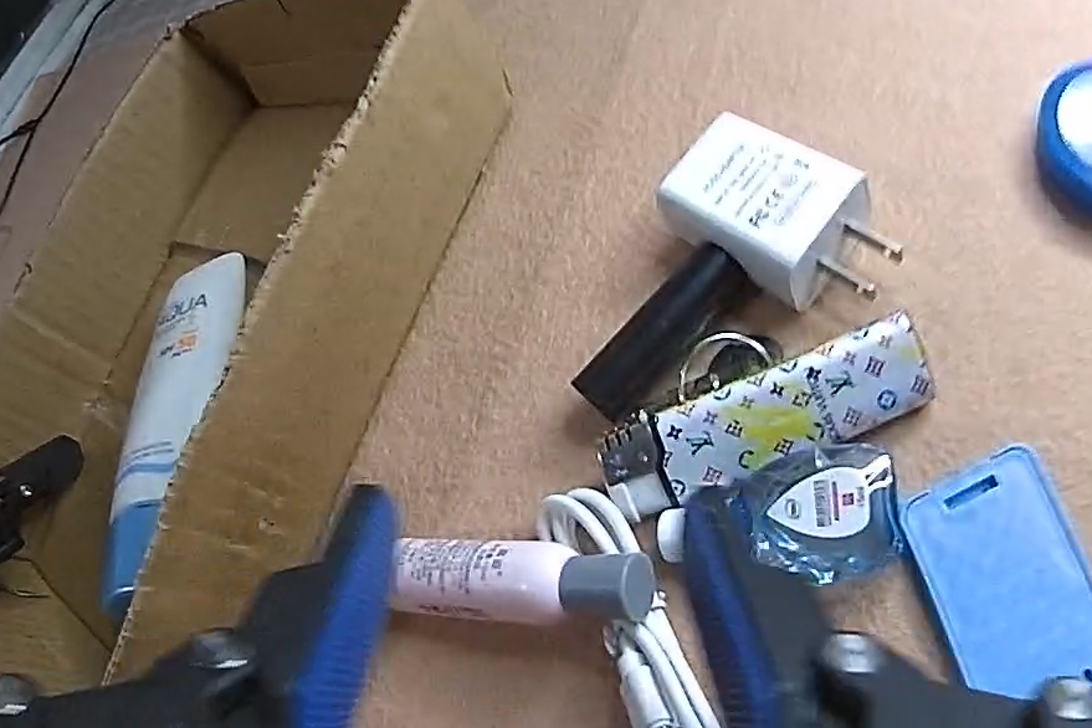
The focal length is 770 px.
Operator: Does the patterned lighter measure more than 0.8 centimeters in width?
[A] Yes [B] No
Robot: [A] Yes
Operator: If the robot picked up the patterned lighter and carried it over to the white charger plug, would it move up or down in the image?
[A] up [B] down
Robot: [A] up
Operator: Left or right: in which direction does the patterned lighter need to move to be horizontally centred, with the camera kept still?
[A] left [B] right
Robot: [A] left
